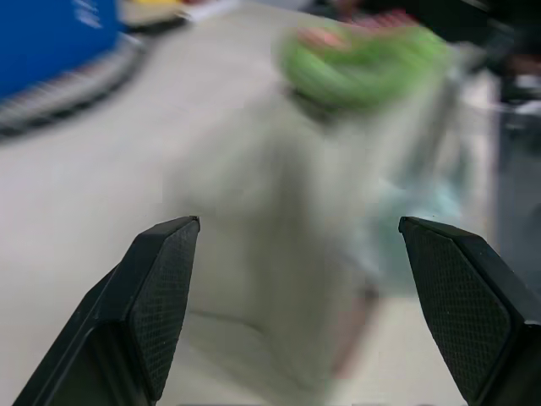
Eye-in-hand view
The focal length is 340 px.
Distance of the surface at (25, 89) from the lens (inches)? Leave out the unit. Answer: 15.4
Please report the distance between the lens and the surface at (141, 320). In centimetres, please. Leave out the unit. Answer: 6.2
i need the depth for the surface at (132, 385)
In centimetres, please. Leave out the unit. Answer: 6.2
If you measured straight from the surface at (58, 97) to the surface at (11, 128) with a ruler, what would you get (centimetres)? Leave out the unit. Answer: 7.8
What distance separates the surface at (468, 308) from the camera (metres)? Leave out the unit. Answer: 0.068
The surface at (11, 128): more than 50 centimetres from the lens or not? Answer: No.
